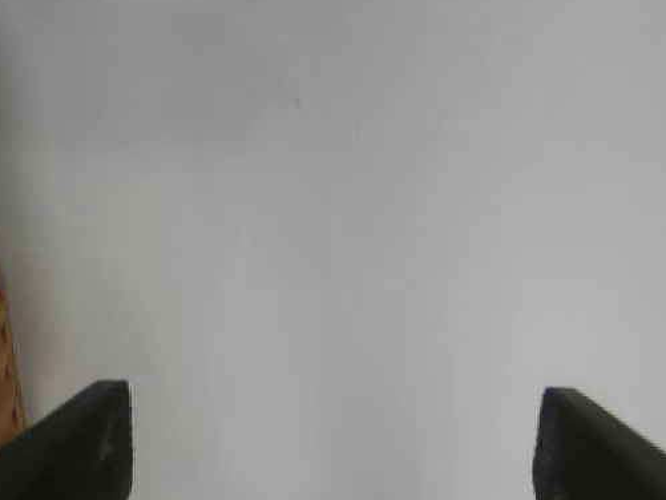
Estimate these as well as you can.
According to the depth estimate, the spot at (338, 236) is 317 millimetres from the camera.
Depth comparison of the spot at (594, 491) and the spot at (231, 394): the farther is the spot at (231, 394).
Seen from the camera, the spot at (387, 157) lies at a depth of 313 millimetres.
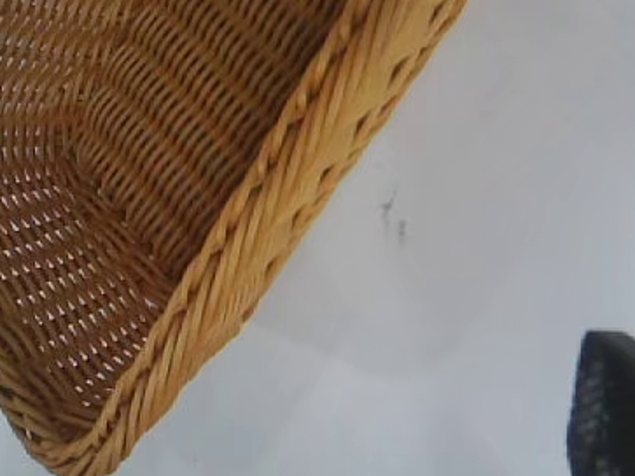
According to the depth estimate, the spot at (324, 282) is 329 millimetres from the camera.
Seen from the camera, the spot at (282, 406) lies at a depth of 342 millimetres.
